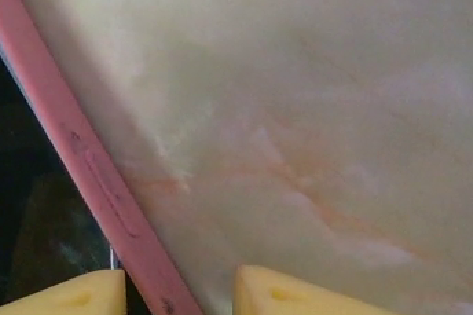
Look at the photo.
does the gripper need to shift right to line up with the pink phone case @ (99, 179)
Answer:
Nope
